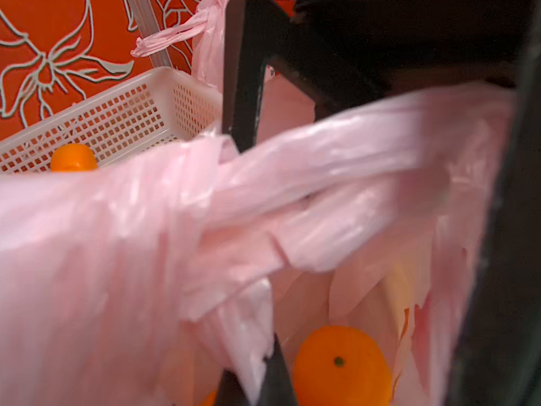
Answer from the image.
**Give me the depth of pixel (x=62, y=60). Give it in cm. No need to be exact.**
64 cm

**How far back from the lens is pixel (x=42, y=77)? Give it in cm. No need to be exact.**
61 cm

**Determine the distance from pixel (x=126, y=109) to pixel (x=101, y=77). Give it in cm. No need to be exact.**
22 cm

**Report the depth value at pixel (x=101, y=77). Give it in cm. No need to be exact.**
73 cm

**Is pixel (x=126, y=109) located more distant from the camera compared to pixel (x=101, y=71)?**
no

